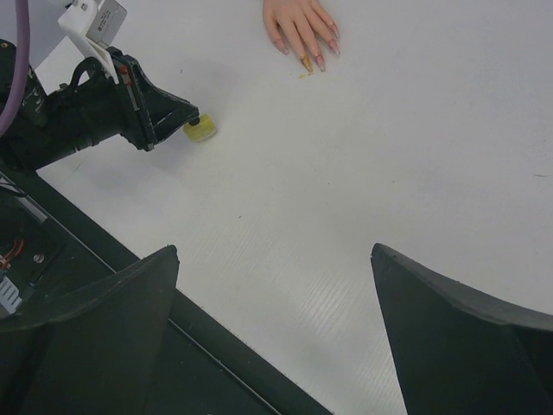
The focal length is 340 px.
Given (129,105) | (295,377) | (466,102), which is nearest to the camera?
(129,105)

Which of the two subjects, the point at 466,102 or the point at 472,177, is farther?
the point at 466,102

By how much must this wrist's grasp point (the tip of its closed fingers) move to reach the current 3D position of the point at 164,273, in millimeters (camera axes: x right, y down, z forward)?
(-43, 7, -18)

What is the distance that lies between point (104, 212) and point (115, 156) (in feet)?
0.297

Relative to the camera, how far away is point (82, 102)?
33.0cm

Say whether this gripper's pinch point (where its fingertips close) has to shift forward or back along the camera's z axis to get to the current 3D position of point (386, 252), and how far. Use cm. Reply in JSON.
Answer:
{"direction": "back", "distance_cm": 2.1}

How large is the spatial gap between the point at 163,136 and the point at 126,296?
13.83 inches

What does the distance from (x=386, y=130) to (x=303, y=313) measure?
0.843ft

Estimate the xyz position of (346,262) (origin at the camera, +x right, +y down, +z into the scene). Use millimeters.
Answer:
(82, 60, 397)

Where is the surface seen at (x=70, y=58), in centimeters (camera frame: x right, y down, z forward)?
(-38.6, -28.6, 62.2)

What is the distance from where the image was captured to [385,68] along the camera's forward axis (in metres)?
0.473

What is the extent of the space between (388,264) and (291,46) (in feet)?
1.505

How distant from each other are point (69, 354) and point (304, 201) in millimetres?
373

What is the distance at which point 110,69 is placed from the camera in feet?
1.058

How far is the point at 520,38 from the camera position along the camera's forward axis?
445 mm

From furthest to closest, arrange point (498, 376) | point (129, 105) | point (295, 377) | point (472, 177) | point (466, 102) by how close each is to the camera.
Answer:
1. point (466, 102)
2. point (472, 177)
3. point (295, 377)
4. point (129, 105)
5. point (498, 376)

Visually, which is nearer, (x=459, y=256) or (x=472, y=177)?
(x=459, y=256)

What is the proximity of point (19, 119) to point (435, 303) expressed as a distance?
36.5 centimetres

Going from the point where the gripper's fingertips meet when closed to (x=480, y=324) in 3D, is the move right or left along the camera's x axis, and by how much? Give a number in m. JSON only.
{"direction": "right", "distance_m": 0.043}

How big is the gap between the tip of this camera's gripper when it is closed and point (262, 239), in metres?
0.280

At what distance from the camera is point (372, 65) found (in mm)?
479

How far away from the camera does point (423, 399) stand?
9.7cm

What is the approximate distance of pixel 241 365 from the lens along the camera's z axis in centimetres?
38.4

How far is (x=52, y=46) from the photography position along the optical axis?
70.0 centimetres

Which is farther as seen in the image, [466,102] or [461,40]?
[461,40]

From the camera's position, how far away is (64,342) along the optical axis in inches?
2.77

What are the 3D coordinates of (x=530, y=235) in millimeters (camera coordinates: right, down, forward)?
(277, 26, 366)
